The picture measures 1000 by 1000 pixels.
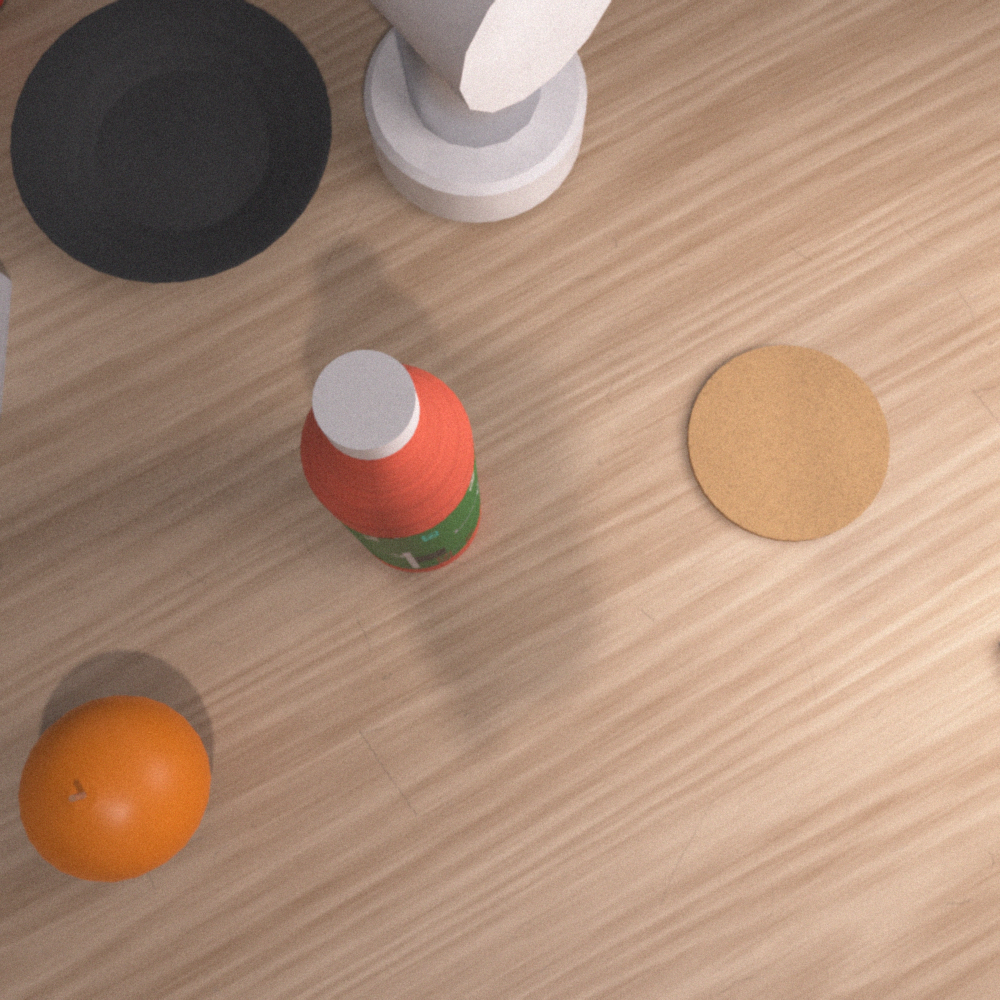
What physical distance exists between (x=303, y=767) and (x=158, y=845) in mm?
74

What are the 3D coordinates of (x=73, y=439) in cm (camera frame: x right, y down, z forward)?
(-20.4, -2.9, 47.5)

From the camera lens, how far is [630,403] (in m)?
0.478

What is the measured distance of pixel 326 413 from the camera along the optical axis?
286mm

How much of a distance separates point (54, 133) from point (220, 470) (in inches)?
7.46

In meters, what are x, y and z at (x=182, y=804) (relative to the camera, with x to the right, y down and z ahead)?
(-0.126, 0.121, 0.395)

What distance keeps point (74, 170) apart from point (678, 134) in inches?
11.89

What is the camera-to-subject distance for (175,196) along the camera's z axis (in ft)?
1.620

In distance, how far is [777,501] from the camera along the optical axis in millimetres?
464

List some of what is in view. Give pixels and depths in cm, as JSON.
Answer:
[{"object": "coaster", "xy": [788, 443], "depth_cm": 47.0}]

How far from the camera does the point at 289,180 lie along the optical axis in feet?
1.593

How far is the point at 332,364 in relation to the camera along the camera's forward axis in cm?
28.9

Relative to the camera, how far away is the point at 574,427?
475 mm

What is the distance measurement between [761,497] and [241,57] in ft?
1.110

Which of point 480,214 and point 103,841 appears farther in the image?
point 480,214

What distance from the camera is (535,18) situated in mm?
366

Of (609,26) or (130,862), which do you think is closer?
(130,862)

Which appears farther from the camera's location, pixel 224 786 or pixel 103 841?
pixel 224 786
